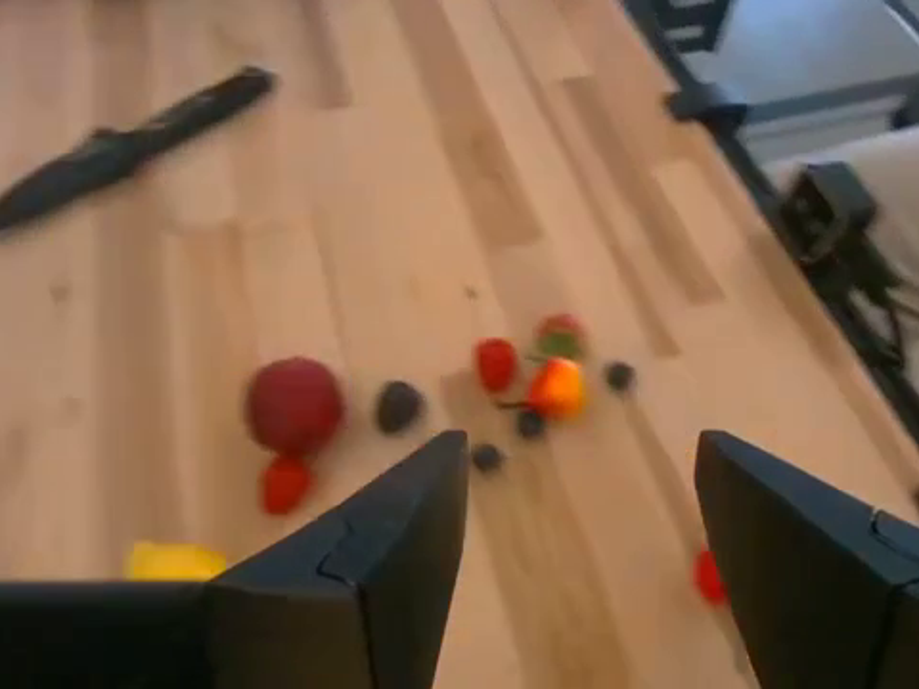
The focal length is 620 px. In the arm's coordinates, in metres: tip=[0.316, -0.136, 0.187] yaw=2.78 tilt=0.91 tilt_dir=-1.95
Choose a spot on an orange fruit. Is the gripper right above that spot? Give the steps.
Orange fruit: at (558, 389)
Spot straight below the gripper: (552, 628)
Offset right in the picture ≈ 0.003 m
Offset up in the picture ≈ 0.105 m
Picture right, in the arm's axes = (cos(yaw), sin(yaw)) = (cos(2.78), sin(2.78)) = (-0.935, 0.354)
Picture up, in the arm's axes = (-sin(yaw), cos(yaw)) = (-0.354, -0.935)
Move = offset right * picture right + offset up * picture up = 0.003 * (-0.935, 0.354) + 0.105 * (-0.354, -0.935) = (-0.040, -0.097) m
New position = tip + move = (0.316, -0.136) + (-0.040, -0.097) = (0.276, -0.233) m
Length of the move = sqrt((-0.040)^2 + (-0.097)^2) = 0.105 m
Lined up (within 0.02 m)? 0.105 >= 0.02, so no
